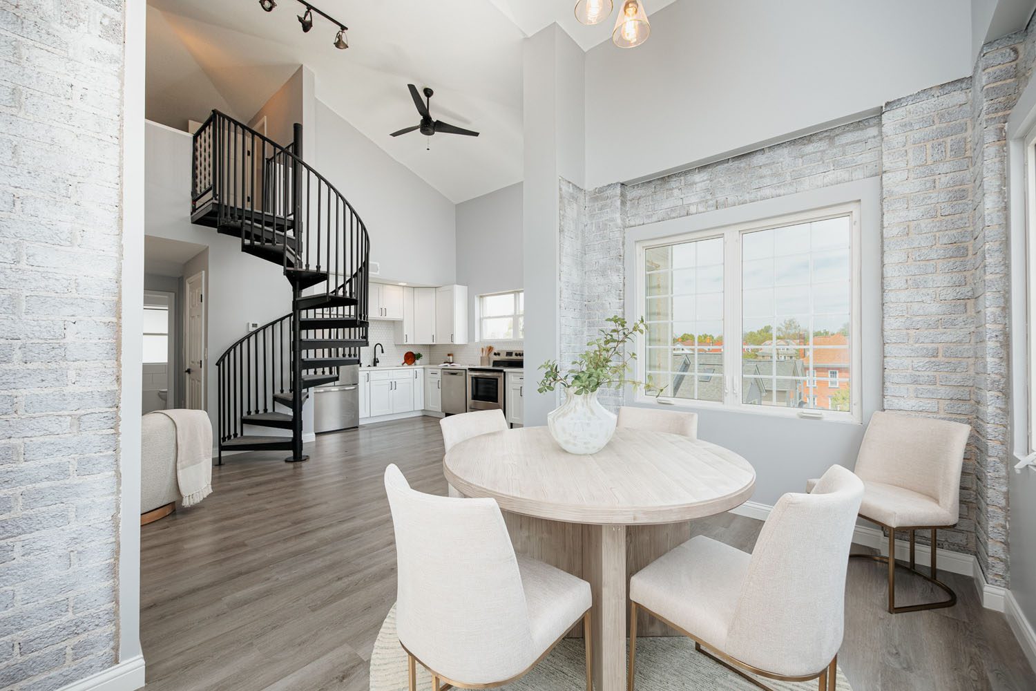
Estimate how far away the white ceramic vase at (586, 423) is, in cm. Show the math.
Endpoints: (547, 421), (617, 421)
Actual span ≈ 28.9 cm
Span in pixels = 617 - 547 = 70 px
Focal length ≈ 420 px
Depth = focal length · actual span / span in pixels = 420 · 28.9 / 70 = 173.4 cm
